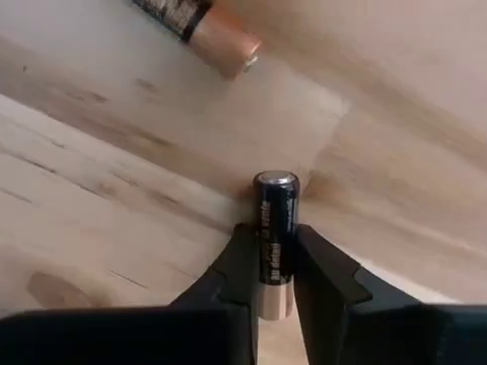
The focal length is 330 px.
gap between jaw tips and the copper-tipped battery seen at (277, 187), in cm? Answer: roughly 2 cm
